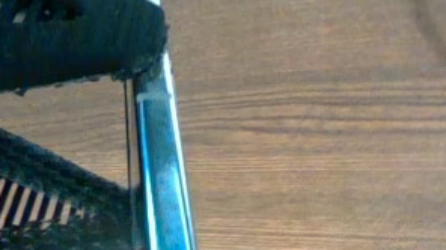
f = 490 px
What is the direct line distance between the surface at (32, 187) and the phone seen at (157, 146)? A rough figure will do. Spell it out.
eight centimetres
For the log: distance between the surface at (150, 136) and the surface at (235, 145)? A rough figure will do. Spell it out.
twenty-eight centimetres
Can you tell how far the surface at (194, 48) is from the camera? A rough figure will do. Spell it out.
thirty-nine centimetres
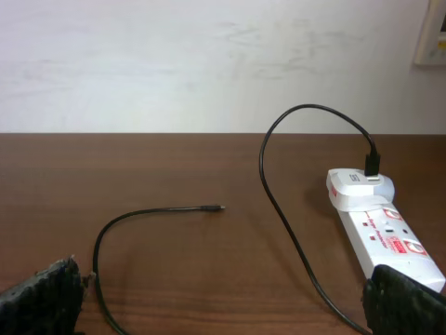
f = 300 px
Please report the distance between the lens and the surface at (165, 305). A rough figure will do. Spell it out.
twenty-eight centimetres
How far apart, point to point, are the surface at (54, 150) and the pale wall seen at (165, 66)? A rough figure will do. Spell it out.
twenty-six centimetres
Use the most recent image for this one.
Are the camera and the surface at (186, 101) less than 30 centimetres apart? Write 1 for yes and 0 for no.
0
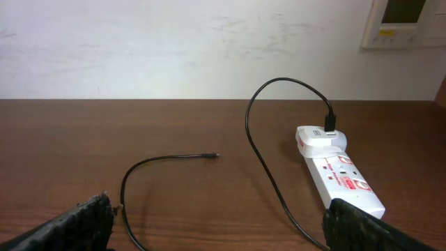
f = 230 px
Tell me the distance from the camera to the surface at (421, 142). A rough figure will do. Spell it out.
forty-four centimetres
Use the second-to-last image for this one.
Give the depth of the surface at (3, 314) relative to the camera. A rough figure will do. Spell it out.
six centimetres
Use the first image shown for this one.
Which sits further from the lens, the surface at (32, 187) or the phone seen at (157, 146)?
the surface at (32, 187)
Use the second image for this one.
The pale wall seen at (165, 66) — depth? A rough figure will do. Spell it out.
fifty-seven centimetres
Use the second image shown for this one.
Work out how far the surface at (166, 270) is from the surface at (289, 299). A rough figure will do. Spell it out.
thirteen centimetres
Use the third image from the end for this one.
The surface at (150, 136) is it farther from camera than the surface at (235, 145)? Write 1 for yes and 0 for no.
0
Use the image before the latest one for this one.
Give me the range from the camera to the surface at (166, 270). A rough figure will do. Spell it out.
thirty-two centimetres
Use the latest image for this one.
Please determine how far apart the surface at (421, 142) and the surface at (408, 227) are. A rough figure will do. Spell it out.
twenty-five centimetres
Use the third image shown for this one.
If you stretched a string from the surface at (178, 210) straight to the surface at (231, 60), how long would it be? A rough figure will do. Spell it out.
forty centimetres
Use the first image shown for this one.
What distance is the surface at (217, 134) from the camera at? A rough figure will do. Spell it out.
thirty-seven centimetres
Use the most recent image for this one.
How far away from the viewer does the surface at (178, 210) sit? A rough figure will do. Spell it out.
thirty centimetres
